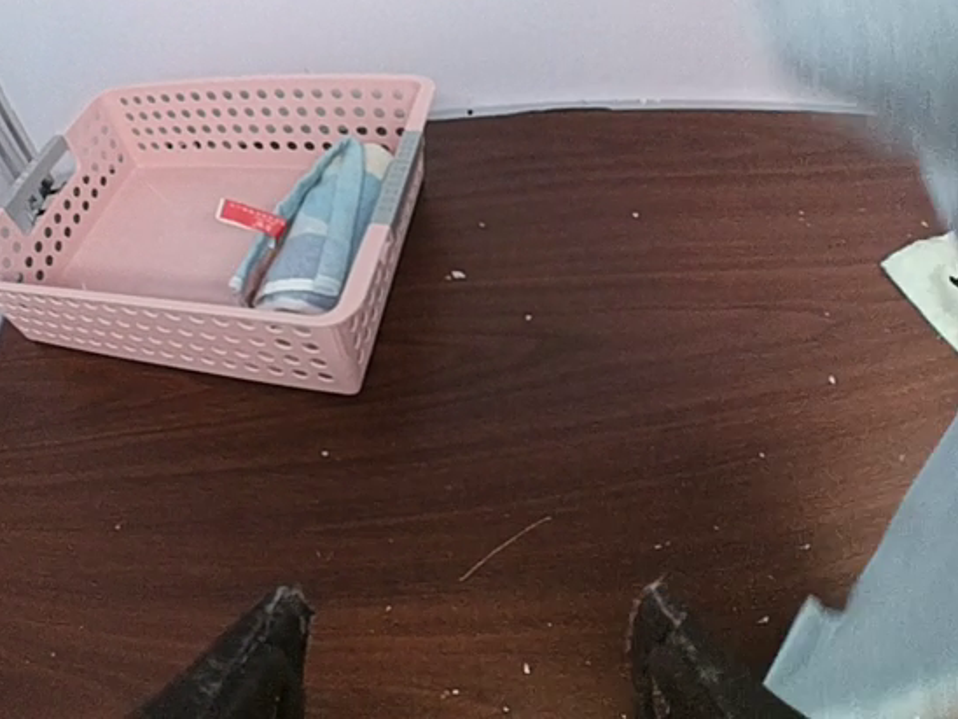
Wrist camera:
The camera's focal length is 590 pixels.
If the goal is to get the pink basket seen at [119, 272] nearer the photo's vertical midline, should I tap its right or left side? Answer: left
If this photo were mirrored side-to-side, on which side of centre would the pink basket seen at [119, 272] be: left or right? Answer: right
